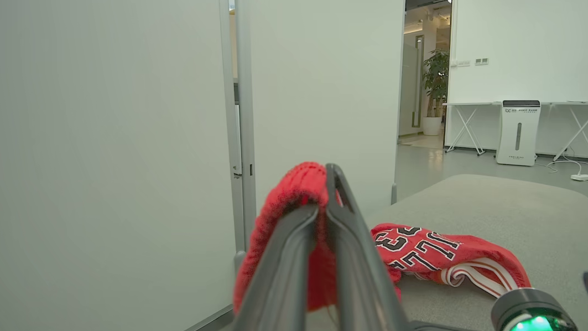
At what distance from the camera does the surface at (x=120, y=221) appear? -> 61.4 cm
Tell me the distance between the camera and the surface at (x=119, y=87). -> 57.8 cm
How distant is the surface at (x=120, y=221) from the surface at (x=119, y=87)? -> 28.9 cm
Say which is more distant from the camera: the surface at (x=518, y=193) or the surface at (x=507, y=219). -> The surface at (x=518, y=193)
Give me the range from the camera to the surface at (x=571, y=180). -> 227.8 cm
Depth reading at the surface at (x=118, y=261)? -> 62.1 cm
Taking 200 cm as the threshold, is the surface at (x=153, y=213) beyond it from the camera? Return a boolean. -> False
How far apart, point to point, are the surface at (x=507, y=219) and the surface at (x=153, y=213)? -> 89.4 cm
